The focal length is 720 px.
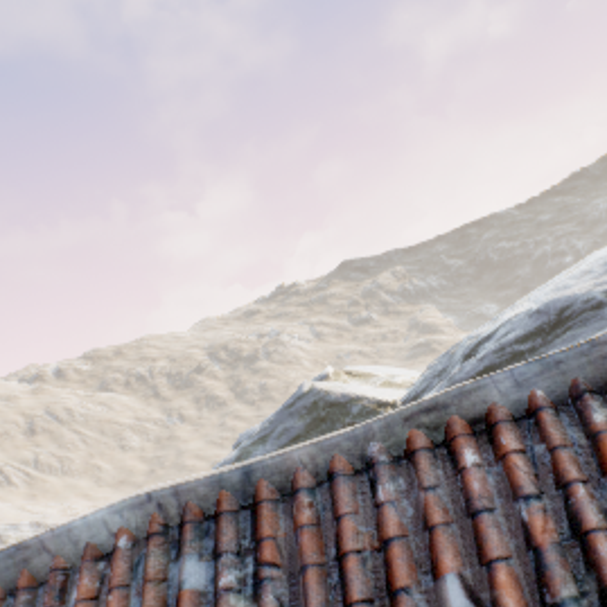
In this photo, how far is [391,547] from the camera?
110 inches

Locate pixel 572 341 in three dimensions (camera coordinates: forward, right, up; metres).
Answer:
(18.00, 6.97, -1.06)

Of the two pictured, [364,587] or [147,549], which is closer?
[364,587]

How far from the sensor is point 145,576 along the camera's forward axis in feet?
10.6

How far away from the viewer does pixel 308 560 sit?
2914 millimetres

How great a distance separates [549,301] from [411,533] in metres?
18.1

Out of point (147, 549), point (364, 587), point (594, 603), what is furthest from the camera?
point (147, 549)

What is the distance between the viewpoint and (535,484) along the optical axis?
2747 mm

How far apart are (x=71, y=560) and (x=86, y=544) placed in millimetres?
121

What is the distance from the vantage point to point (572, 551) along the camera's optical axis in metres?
2.51

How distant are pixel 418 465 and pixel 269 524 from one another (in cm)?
71

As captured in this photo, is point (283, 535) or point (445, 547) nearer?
point (445, 547)

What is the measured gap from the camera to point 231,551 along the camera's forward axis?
3.13 metres

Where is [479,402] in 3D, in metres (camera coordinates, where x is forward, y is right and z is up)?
(3.10, 0.79, -0.45)

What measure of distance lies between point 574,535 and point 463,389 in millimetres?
811

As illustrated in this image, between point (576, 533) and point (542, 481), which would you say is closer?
point (576, 533)

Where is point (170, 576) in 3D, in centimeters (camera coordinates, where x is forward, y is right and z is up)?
(321, -58, -124)

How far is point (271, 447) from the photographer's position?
77.5 feet

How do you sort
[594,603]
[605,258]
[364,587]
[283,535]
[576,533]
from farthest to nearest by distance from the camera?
[605,258] → [283,535] → [364,587] → [576,533] → [594,603]

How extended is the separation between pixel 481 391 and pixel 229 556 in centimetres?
132

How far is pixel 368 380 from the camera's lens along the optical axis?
2871 cm

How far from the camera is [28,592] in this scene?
3.52m

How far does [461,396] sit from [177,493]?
1.43 meters
